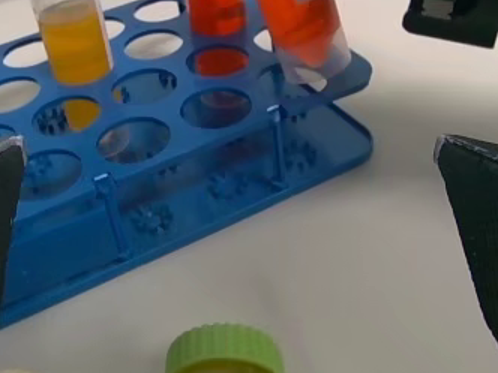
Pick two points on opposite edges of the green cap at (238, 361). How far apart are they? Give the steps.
Real size ≈ 3.2 cm
Opposite edges: (167, 361), (282, 361)
Size in pixels = 282 − 167 = 115 px
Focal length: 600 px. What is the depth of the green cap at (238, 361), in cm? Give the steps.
Depth = focal length × real size ÷ size in pixels = 600 × 3.2 ÷ 115 = 16.7 cm
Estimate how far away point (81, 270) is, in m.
0.218
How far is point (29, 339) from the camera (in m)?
0.209
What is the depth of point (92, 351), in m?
0.201
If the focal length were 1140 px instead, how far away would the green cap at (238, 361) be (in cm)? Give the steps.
Depth = focal length × real size ÷ size in pixels = 1140 × 3.2 ÷ 115 = 31.7 cm
